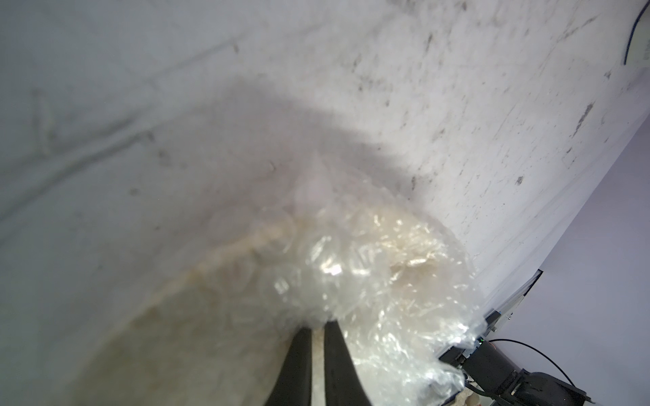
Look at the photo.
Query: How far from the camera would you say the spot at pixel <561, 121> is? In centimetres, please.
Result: 15 cm
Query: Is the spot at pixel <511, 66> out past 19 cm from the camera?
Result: no
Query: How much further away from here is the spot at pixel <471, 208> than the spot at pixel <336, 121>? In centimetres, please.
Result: 8 cm
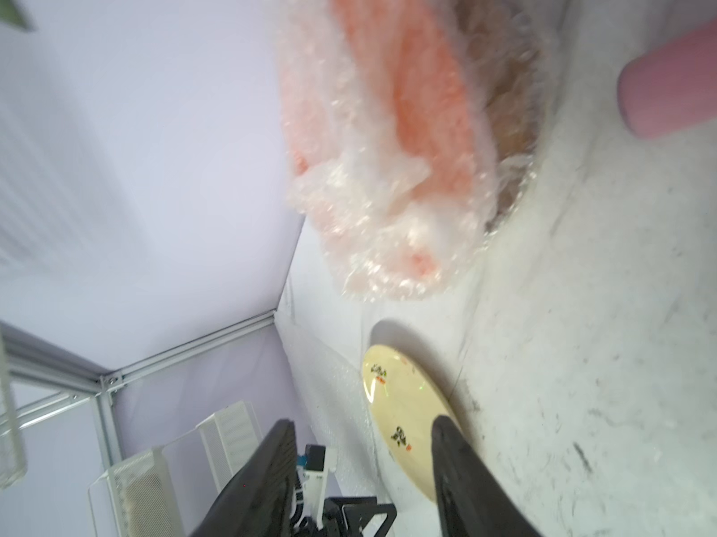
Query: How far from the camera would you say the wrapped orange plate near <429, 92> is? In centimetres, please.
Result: 11 cm
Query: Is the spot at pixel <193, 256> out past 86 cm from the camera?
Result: no
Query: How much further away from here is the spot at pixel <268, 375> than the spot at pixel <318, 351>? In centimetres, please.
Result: 24 cm
